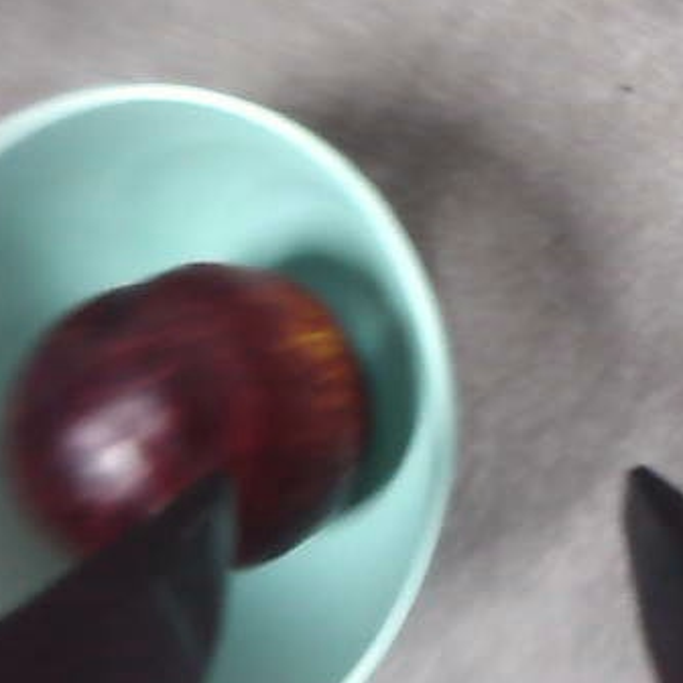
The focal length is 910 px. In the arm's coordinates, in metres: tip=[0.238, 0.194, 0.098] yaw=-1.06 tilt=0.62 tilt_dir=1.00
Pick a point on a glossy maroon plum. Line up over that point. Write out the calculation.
Glossy maroon plum: at (202, 368)
Where the gripper would land: (536, 479)
Gap right in the image ≈ -0.044 m
Gap up in the image ≈ 0.019 m
Image right, in the arm's axes = (cos(yaw), sin(yaw)) = (cos(-1.06), sin(-1.06)) = (0.489, -0.872)
Image up, in the arm's axes = (-sin(yaw), cos(yaw)) = (0.872, 0.489)
Move = gap right × image right + gap up × image up = -0.044 × (0.489, -0.872) + 0.019 × (0.872, 0.489) = (-0.005, 0.048) m
New position = tip + move = (0.238, 0.194) + (-0.005, 0.048) = (0.233, 0.242) m
Distance to move = √((-0.005)² + 0.048²) = 0.048 m
Lined up already (within 0.02 m)? 0.048 ≥ 0.02, so no
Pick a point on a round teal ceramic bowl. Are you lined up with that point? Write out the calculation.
Round teal ceramic bowl: at (98, 190)
Where the gripper would land: (536, 479)
Gap right in the image ≈ -0.084 m
Gap up in the image ≈ 0.059 m
Image right, in the arm's axes = (cos(yaw), sin(yaw)) = (cos(-1.06), sin(-1.06)) = (0.489, -0.872)
Image up, in the arm's axes = (-sin(yaw), cos(yaw)) = (0.872, 0.489)
Move = gap right × image right + gap up × image up = -0.084 × (0.489, -0.872) + 0.059 × (0.872, 0.489) = (0.010, 0.102) m
New position = tip + move = (0.238, 0.194) + (0.010, 0.102) = (0.248, 0.296) m
Distance to move = √(0.010² + 0.102²) = 0.102 m
Lined up (within 0.02 m)? 0.102 ≥ 0.02, so no
